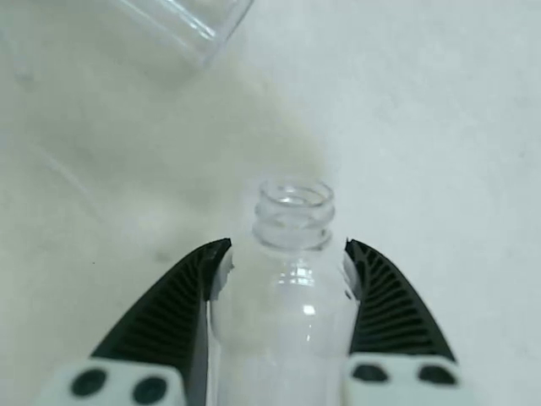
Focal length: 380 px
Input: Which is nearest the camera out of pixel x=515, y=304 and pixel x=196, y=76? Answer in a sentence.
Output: I'd say pixel x=196, y=76.
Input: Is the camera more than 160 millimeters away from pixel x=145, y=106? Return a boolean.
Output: false
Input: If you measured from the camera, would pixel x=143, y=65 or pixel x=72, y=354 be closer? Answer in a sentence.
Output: The nearer one is pixel x=143, y=65.
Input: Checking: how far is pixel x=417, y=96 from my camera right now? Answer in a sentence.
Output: I'd estimate 121 millimeters.
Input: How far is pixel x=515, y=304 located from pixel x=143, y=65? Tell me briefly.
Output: Close to 164 millimeters.
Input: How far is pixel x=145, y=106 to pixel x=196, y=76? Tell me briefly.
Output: roughly 19 millimeters
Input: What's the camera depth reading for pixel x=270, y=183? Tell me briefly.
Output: Depth: 131 millimeters.
